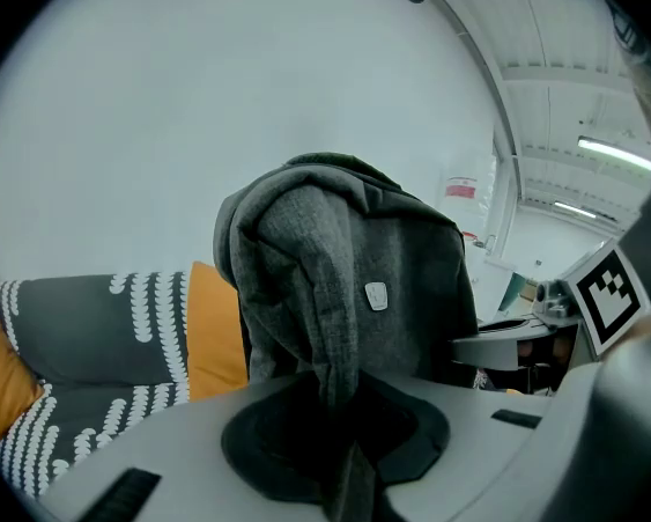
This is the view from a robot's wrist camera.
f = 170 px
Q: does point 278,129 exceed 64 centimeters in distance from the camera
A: no
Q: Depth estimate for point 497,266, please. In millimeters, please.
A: Its depth is about 1194 millimeters.
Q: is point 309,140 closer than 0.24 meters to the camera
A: no
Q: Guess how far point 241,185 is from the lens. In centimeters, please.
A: Point 241,185 sits about 43.0 centimeters away.
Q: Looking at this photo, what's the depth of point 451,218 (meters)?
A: It's 0.769 meters away.
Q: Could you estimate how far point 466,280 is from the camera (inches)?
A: Approximately 5.7 inches.
